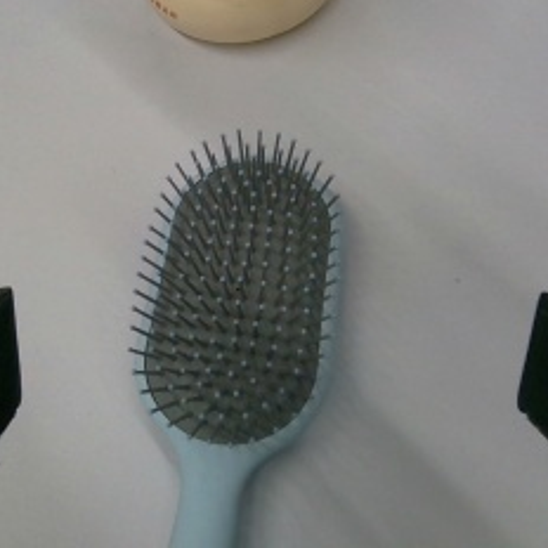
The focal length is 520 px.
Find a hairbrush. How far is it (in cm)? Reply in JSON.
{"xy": [237, 305], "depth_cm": 18.4}
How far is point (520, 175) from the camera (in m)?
0.209
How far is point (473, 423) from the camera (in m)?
0.178
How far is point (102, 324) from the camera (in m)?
0.211
